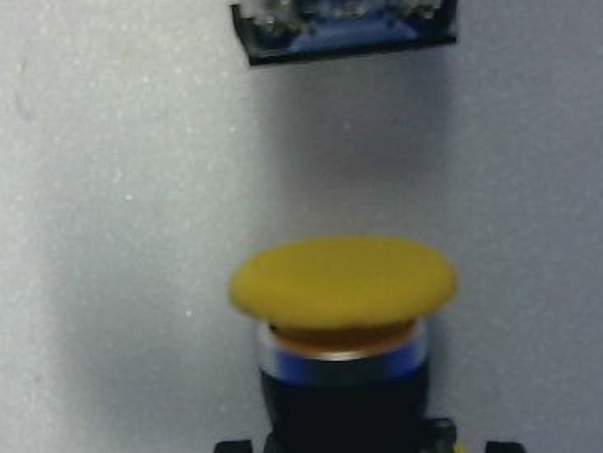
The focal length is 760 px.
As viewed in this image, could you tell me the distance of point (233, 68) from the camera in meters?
0.145

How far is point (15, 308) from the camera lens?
15.3 cm

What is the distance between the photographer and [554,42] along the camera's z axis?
14.3cm

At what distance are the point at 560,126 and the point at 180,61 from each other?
74 millimetres

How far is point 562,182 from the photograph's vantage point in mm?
148

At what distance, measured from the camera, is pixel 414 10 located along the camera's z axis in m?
0.115

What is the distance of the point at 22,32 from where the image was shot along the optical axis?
14.3 centimetres

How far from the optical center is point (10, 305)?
15.3cm

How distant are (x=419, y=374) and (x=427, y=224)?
0.111 feet

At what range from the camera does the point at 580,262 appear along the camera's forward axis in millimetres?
151

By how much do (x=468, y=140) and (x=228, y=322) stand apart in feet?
0.195

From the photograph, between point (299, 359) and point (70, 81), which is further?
point (70, 81)

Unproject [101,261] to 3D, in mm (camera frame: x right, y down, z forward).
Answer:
(-39, 7, 151)

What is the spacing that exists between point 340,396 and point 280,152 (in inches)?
1.93

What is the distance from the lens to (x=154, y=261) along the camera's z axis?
152mm

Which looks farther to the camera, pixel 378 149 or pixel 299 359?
pixel 378 149

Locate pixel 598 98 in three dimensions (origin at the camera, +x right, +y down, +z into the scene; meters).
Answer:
(0.057, -0.025, 0.145)

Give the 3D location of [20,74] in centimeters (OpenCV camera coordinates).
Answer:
(-5.3, -2.9, 14.5)

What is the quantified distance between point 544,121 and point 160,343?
0.087m

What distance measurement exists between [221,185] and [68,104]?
0.033m

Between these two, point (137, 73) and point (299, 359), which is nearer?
point (299, 359)
